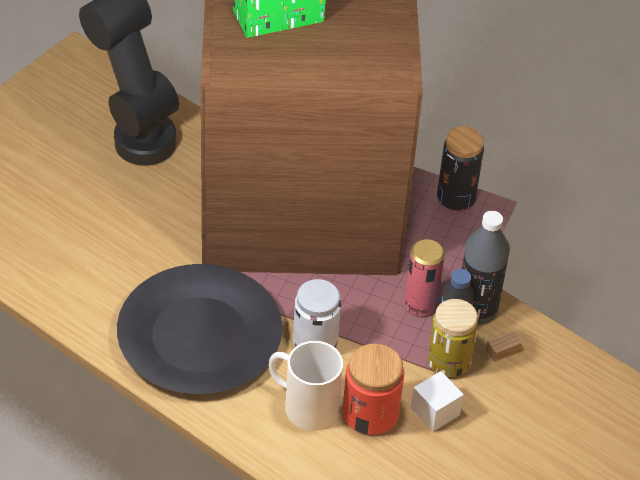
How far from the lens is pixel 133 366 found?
8.800ft

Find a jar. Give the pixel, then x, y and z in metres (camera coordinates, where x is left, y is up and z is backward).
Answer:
[373,389], at (-0.078, -0.218, -2.563)

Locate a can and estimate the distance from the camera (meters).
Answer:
(424, 277), 2.723 meters

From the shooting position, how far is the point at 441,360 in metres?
2.69

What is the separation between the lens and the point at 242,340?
9.014 feet

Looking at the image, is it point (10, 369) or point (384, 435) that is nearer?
point (384, 435)

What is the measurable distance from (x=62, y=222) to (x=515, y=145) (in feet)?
5.10

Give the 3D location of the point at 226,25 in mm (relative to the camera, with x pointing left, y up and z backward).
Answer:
(139, 320, -2624)

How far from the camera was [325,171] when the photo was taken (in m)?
2.67

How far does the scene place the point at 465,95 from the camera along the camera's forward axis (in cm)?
426.8

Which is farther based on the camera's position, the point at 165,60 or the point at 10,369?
the point at 165,60

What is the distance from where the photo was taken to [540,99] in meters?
4.27

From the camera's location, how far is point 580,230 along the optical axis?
3995 mm

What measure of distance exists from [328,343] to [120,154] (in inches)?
21.52

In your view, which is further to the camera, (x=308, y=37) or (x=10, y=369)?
(x=10, y=369)

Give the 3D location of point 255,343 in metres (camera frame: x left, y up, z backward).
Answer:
(0.100, -0.161, -2.739)

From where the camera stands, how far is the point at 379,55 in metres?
2.60

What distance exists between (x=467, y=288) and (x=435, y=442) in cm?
24.1

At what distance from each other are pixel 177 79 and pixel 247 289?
1.55 metres
